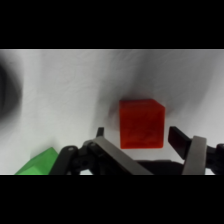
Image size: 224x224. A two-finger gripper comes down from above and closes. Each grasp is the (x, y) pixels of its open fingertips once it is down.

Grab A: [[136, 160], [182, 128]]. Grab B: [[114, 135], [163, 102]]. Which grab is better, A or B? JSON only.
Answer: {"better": "B", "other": "slips"}

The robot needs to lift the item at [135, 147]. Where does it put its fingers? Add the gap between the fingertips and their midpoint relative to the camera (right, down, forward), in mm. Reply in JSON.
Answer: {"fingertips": [[108, 126], [167, 116]], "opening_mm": 87, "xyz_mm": [37, 11, 178]}

